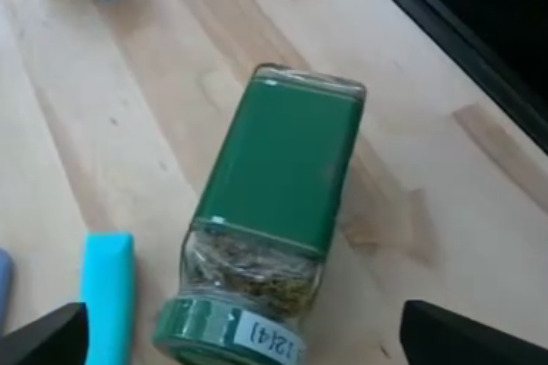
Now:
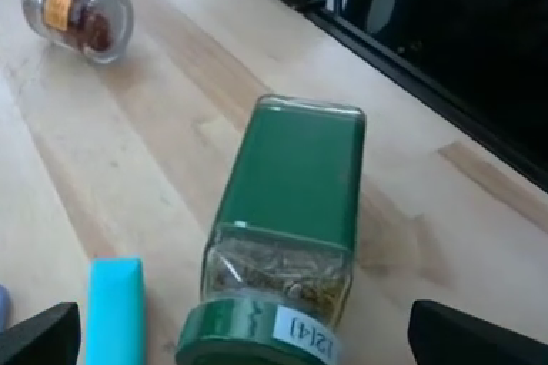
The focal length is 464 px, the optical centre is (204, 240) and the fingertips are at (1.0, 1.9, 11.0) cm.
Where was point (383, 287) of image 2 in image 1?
[368, 266]
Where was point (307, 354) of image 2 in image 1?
[265, 357]
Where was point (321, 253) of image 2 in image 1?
[294, 252]
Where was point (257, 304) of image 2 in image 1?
[223, 309]
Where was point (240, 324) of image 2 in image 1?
[206, 327]
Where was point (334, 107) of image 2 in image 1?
[333, 81]
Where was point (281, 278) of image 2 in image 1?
[253, 275]
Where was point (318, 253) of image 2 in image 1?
[291, 251]
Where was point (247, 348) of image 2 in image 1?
[211, 349]
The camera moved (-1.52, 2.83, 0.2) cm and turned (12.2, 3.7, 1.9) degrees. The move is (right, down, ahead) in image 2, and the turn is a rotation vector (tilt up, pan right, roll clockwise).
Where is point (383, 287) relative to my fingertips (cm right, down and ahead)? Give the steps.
In image 1: (368, 266)
Lens distortion: small
Without the rotation = (368, 266) rotated by (-12.2, -3.7, -1.9) degrees = (342, 361)
Parallax in y = 361 - 287 = 74 px
Pixels from centre = 361 - 240 = 121 px
Depth = (focal length * move down - pixels from centre * move ahead) / parallax = (464 * 2.83 - 121 * 0.2) / 74 = (1313.12 - 24.2) / 74 = 1288.92 / 74 = 17.4 cm
Right of the camera = (x - centre x) * depth / focal length = (383 - 204) * 17.4 / 464 = 6.7 cm
Down from the camera = (y - centre y) * depth / focal length = (287 - 240) * 17.4 / 464 = 1.8 cm
From the fingertips = (right, down, depth) - fingertips = (6.7, 1.8, 17.4) - (1.0, 1.9, 11.0) = (5.7, -0.1, 6.4) cm
Would the fingertips close on that exact spot? no
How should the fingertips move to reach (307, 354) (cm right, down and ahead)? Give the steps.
In image 1: (265, 357)
Lens distortion: small
Without the rotation = (265, 357) rotated by (-12.2, -3.7, -1.9) degrees = (244, 467)
Parallax in y = 467 - 354 = 113 px
Pixels from centre = 467 - 240 = 227 px
Depth = (focal length * move down - pixels from centre * move ahead) / parallax = (464 * 2.83 - 227 * 0.2) / 113 = (1313.12 - 45.4) / 113 = 1267.72 / 113 = 11.2 cm
Right of the camera = (x - centre x) * depth / focal length = (307 - 204) * 11.2 / 464 = 2.5 cm
Down from the camera = (y - centre y) * depth / focal length = (354 - 240) * 11.2 / 464 = 2.8 cm
From the fingertips = (right, down, depth) - fingertips = (2.5, 2.8, 11.2) - (1.0, 1.9, 11.0) = (1.5, 0.9, 0.2) cm
Would the fingertips close on that exact spot? yes
